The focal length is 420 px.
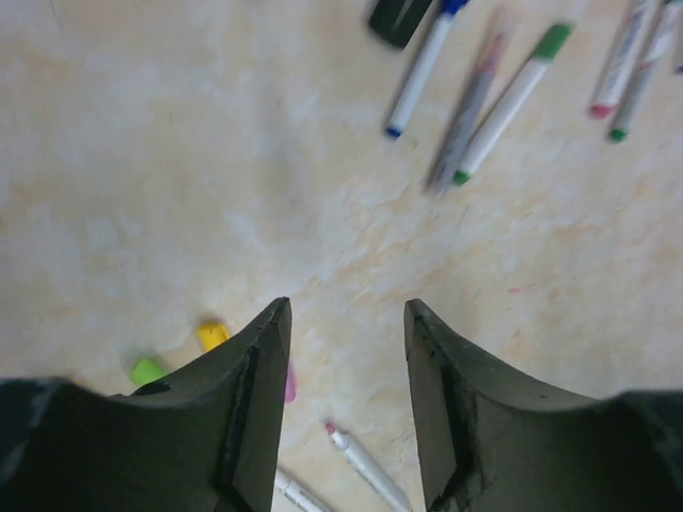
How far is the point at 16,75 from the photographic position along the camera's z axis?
174 millimetres

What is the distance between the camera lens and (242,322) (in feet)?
0.767

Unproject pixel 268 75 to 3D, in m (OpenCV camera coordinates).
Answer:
(-0.040, -0.092, 0.210)

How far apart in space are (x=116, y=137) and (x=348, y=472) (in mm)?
248

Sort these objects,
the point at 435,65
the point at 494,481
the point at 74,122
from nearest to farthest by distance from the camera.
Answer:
the point at 494,481 < the point at 74,122 < the point at 435,65

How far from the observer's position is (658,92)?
310mm

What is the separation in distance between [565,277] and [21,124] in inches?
13.61

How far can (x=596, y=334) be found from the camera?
13.57 inches

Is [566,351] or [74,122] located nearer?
[74,122]

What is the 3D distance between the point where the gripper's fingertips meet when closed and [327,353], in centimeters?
11.7

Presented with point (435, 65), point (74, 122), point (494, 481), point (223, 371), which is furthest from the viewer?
point (435, 65)

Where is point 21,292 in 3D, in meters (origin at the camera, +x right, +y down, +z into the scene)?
(-0.152, 0.017, 0.192)

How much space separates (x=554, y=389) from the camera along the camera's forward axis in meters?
0.073

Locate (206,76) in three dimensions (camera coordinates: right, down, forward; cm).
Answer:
(-6.8, -8.7, 20.0)

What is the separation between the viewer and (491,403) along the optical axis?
61 mm

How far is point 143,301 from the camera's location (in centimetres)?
21.2

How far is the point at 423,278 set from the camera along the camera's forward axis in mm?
271

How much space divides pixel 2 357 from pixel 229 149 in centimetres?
14.6

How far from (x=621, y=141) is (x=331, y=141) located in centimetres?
22.0

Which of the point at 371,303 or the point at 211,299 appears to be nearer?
the point at 211,299

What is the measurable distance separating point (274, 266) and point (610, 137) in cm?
25.9

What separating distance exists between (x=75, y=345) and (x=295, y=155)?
147mm

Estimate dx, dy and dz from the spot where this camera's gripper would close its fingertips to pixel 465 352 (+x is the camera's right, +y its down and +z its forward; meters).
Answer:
(0.026, 0.003, -0.054)

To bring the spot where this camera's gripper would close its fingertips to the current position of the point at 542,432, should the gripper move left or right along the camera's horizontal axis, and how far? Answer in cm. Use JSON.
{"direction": "right", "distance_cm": 2.0}

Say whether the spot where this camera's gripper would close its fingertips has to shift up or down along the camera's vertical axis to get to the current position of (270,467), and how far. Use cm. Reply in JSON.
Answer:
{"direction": "down", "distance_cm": 3.7}

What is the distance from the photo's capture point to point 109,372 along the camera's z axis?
0.214 meters

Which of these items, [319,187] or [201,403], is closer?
[201,403]
